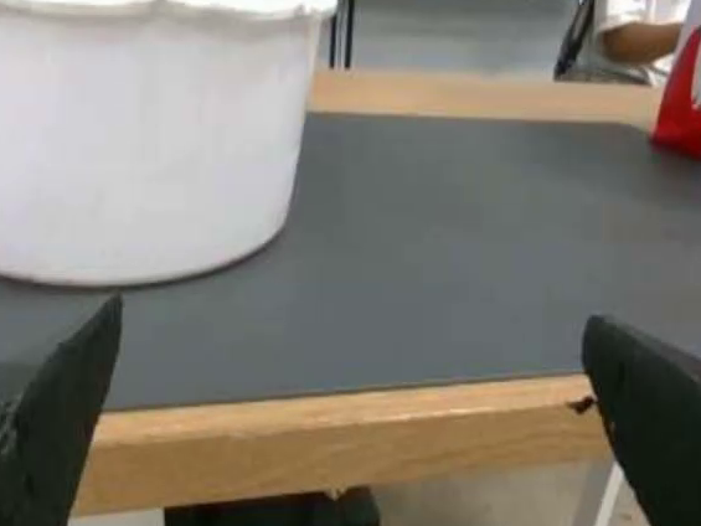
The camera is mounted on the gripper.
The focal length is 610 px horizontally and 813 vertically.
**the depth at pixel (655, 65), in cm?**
about 203.6 cm

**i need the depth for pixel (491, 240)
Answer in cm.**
about 36.9 cm

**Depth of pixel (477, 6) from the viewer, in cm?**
about 319.8 cm

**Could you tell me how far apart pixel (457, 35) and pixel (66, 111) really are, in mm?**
about 3162 mm

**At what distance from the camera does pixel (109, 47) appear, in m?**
about 0.221 m

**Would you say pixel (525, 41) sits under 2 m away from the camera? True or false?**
false

